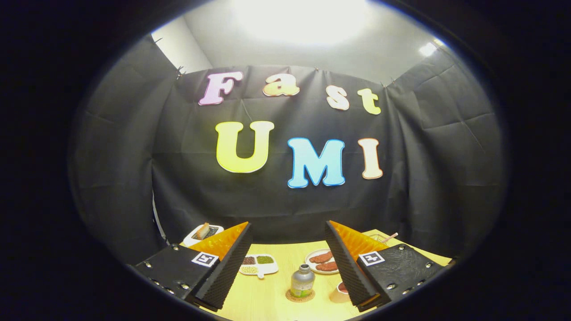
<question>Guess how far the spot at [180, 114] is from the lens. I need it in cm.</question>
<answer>65.2 cm</answer>
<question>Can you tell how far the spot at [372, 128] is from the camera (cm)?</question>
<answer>87.0 cm</answer>
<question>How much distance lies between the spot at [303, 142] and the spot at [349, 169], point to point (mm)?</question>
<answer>320 mm</answer>
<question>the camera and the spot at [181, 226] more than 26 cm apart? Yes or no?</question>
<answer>yes</answer>
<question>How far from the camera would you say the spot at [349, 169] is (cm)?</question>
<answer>79.4 cm</answer>
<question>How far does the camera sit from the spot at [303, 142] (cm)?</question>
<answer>75.7 cm</answer>
